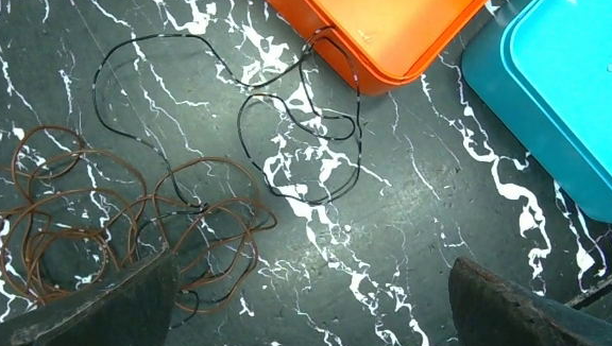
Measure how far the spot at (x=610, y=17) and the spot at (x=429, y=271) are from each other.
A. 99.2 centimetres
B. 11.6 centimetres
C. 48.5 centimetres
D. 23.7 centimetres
D
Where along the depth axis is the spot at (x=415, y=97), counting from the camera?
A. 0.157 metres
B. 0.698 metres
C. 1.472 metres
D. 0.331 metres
D
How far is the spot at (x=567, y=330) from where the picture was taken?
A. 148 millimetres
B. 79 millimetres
B
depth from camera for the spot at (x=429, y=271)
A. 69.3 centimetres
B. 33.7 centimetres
B
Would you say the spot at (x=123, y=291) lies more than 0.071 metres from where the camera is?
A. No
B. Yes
B
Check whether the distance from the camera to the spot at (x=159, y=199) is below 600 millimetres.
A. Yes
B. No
A
